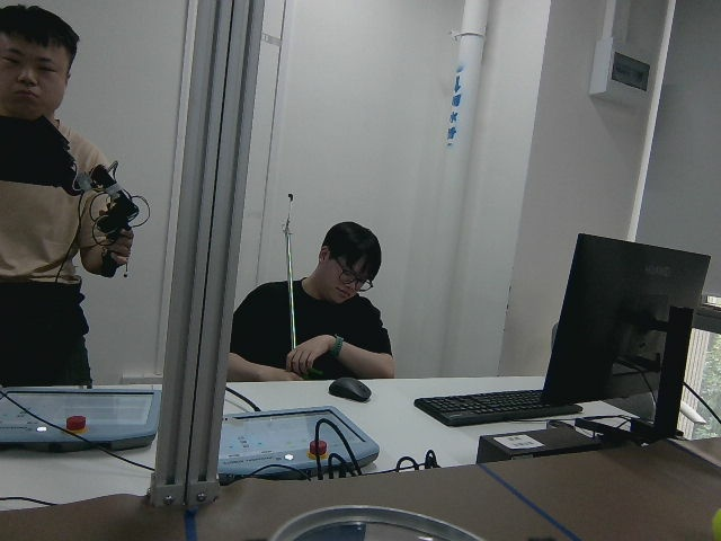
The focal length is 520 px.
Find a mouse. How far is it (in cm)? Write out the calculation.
Location: (346, 388)
Edges: (332, 384), (370, 393)
Size in pixels = √((370 - 332)² + (393 - 384)²) = 39 px
Real size ≈ 9.6 cm
Distance = focal length · real size / size in pixels = 520 · 9.6 / 39 = 128.0 cm
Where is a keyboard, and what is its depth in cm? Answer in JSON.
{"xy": [459, 410], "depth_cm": 121.6}
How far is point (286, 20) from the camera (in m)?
2.45
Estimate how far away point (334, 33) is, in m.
2.55
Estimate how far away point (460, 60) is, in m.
2.55
